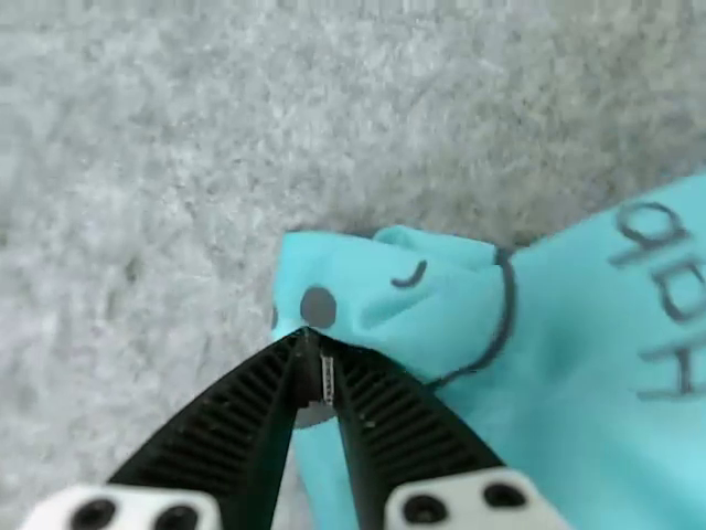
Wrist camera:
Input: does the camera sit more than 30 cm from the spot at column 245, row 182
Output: Nope
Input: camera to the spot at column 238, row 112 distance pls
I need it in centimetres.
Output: 12.9 cm
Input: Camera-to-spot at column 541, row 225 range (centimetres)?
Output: 13.7 cm
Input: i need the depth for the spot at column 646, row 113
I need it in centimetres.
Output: 13.1 cm
